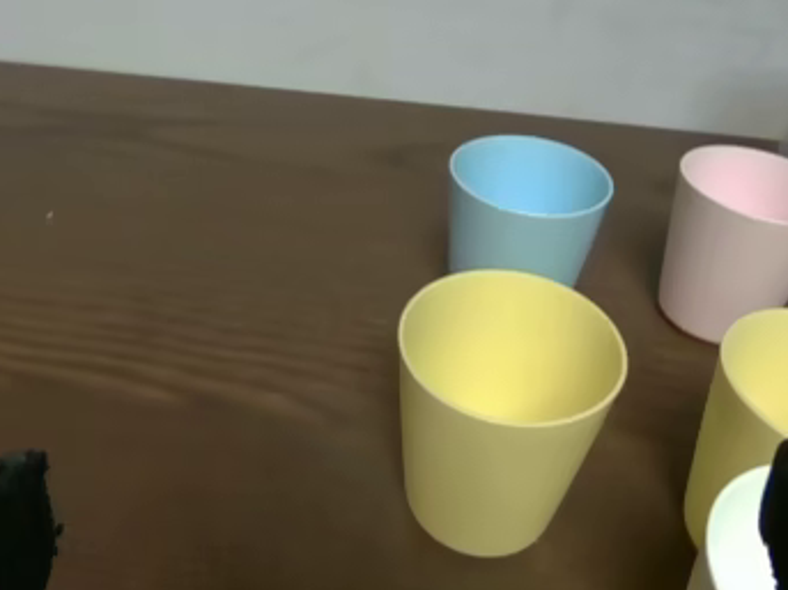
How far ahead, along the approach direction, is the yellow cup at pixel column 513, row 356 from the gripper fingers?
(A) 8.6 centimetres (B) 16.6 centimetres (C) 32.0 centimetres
B
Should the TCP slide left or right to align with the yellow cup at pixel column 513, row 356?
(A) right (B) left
A
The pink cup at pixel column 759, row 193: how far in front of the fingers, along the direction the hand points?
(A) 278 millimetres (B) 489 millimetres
A
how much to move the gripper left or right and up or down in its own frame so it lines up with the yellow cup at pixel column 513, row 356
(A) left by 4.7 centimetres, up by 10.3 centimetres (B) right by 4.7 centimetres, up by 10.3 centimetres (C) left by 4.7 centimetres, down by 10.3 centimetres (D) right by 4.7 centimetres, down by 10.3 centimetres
D
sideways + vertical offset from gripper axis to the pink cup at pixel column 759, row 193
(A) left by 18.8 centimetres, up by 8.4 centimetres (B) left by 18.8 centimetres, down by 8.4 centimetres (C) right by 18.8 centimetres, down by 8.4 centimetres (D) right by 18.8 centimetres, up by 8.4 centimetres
C
